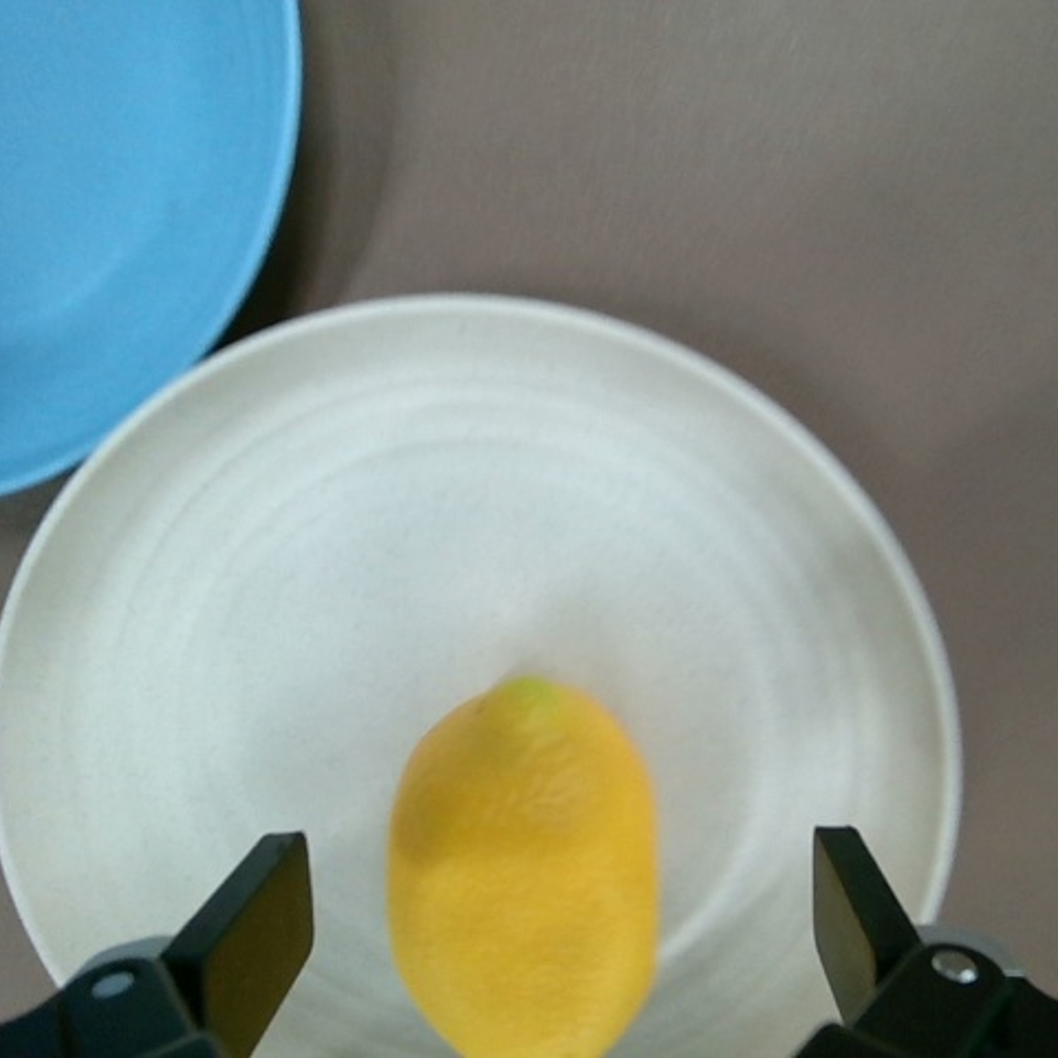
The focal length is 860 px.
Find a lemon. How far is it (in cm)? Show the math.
Location: (521, 838)
Endpoints: (389, 867), (655, 867)
Size in the image = 655 − 389 = 266 px
Real size ≈ 6.0 cm
Depth = focal length × real size ÷ size in the image = 860 × 6.0 ÷ 266 = 19.4 cm
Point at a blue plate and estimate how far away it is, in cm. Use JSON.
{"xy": [100, 144], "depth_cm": 20.1}
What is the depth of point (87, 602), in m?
0.20
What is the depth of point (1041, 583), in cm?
21.9
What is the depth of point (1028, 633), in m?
0.22
